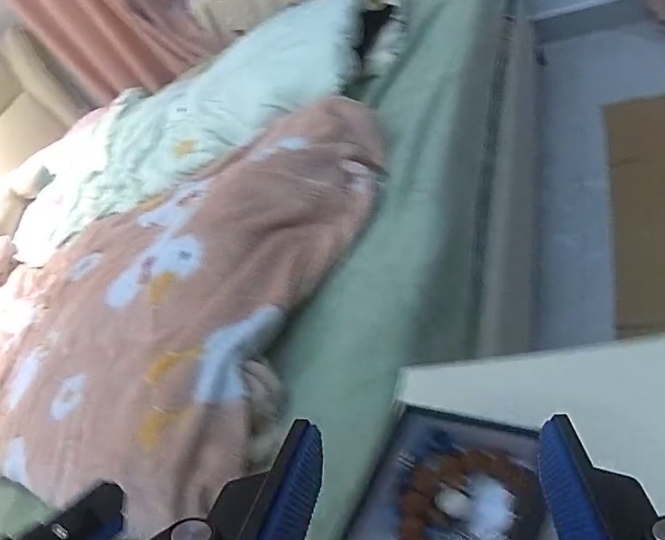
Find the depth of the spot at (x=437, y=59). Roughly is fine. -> 85 centimeters
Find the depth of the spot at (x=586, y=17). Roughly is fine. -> 149 centimeters
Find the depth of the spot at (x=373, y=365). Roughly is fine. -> 48 centimeters
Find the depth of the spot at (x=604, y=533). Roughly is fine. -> 7 centimeters
